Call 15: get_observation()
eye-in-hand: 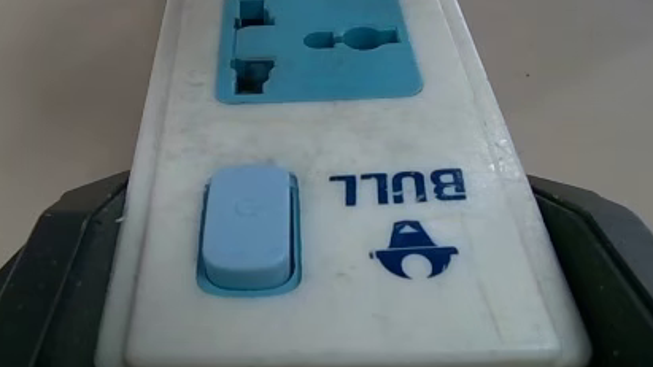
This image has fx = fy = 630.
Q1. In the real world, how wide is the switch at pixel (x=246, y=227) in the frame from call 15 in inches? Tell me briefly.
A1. I'd put it at 0.5 inches.

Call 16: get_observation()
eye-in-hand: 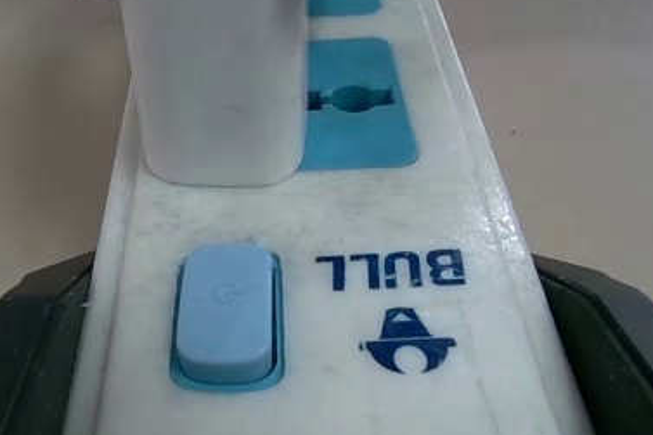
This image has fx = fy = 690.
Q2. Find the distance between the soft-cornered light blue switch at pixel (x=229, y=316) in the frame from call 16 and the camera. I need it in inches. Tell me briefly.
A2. It's 3.1 inches away.

